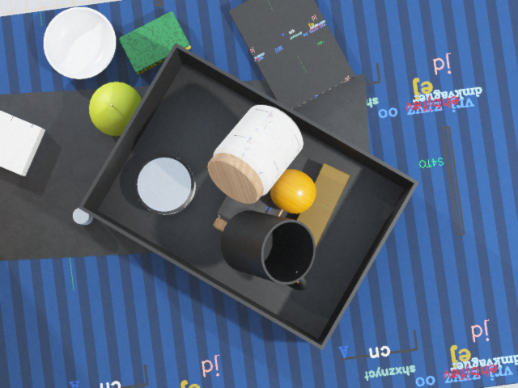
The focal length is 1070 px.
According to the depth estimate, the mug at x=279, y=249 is 1.46 meters from the camera.
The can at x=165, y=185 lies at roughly 1.52 meters from the camera.
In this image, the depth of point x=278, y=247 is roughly 1.46 meters.
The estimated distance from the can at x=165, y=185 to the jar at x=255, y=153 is 0.20 meters.
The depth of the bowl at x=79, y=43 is 1.57 meters.
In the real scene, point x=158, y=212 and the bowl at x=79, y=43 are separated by 0.28 meters, point to point.
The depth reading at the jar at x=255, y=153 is 1.37 meters.
